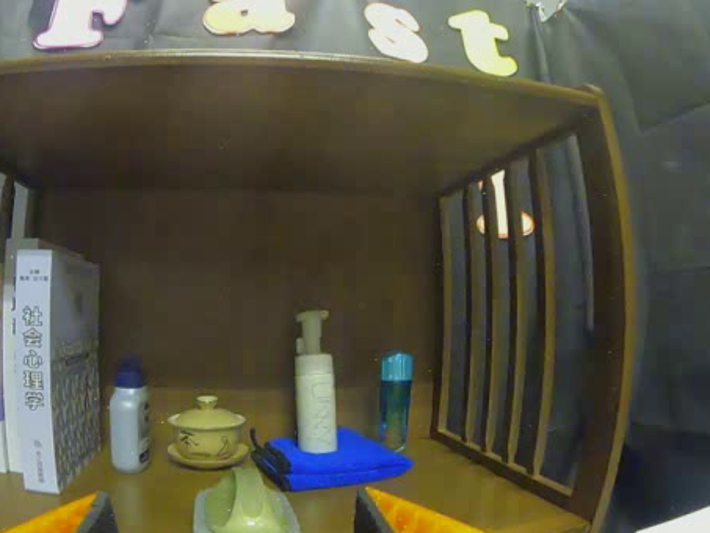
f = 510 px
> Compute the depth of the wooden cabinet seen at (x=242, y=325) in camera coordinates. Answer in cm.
62.9 cm
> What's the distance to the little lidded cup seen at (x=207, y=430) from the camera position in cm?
47.6 cm
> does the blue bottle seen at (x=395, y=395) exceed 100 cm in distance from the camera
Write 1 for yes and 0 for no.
0
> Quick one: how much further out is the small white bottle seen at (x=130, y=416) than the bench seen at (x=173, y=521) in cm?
9.8 cm
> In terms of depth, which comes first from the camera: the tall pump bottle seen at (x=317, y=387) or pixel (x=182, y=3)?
the tall pump bottle seen at (x=317, y=387)
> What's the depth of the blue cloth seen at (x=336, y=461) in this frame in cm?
48.7 cm
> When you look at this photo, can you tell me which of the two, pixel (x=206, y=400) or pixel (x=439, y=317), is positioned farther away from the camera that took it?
pixel (x=439, y=317)
